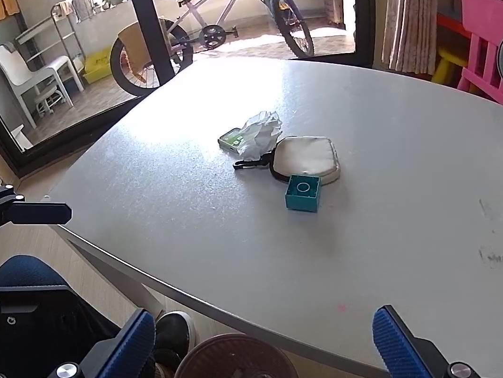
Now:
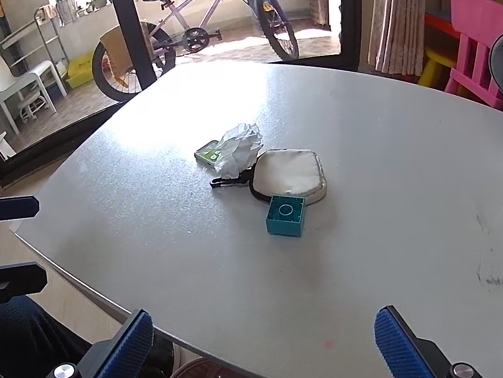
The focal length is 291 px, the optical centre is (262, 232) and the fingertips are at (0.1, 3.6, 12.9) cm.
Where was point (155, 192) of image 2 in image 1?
[180, 174]
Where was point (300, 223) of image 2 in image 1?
[316, 198]
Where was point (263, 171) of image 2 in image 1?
[282, 155]
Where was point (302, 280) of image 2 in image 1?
[319, 251]
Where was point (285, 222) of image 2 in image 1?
[303, 197]
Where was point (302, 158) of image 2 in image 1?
[318, 144]
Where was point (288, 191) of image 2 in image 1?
[305, 172]
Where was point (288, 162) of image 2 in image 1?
[305, 148]
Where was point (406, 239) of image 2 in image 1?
[414, 219]
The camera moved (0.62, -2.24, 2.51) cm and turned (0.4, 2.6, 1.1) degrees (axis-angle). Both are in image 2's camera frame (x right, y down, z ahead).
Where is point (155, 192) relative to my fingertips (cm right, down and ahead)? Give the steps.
Same point in image 1: (180, 174)
Lens distortion: small
Without the rotation = (180, 174) rotated by (-0.4, -2.6, -1.1) degrees = (165, 177)
Disparity in y = 177 - 192 = -15 px
Pixels from centre = 177 - 232 = -55 px
Depth = (focal length * move down - pixels from centre * move ahead) / disparity = (291 * (-2.24) - (-55) * 2.51) / (-15) = (-651.84 - (-138.05)) / (-15) = -513.79 / (-15) = 34.3 cm
Right of the camera ~ -13.3 cm
Down from the camera ~ -5.0 cm
Offset = (right, down, depth) - fingertips = (-13.3, -5.0, 34.3) - (0.1, 3.6, 12.9) = (-13.4, -8.6, 21.4) cm
Would closing now pinch that exact spot? no
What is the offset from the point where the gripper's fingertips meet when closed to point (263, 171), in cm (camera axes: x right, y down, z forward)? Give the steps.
Same point in image 1: (282, 155)
Lens distortion: too large to triangulate
Estimated depth ~ 30.8 cm
Right of the camera = (x - centre x) * depth / focal length = (263 - 262) * 30.8 / 291 = 0.1 cm
Down from the camera = (y - centre y) * depth / focal length = (171 - 232) * 30.8 / 291 = -6.5 cm
Offset = (right, down, depth) - fingertips = (0.1, -6.5, 30.8) - (0.1, 3.6, 12.9) = (0.0, -10.1, 17.9) cm
Would closing now pinch that exact spot? no
